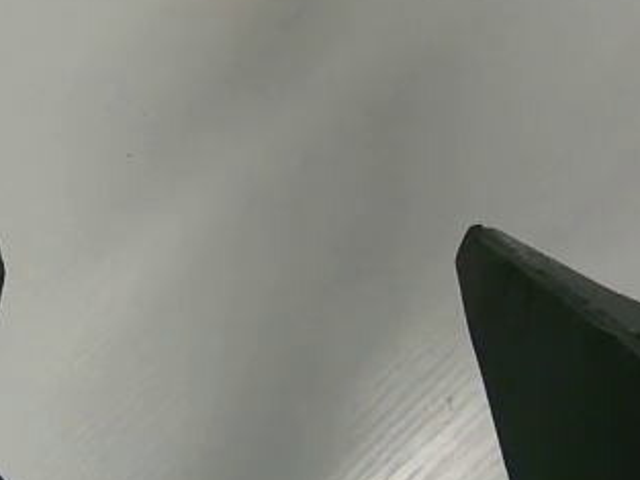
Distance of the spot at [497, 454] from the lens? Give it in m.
0.359 meters.
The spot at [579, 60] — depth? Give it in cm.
36.1 centimeters.
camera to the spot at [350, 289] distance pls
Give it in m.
0.364 meters.
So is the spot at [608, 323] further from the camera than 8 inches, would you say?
No.
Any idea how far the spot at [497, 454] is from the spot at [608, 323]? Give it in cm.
27.2 centimeters.
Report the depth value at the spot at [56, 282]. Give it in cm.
37.2 centimeters.
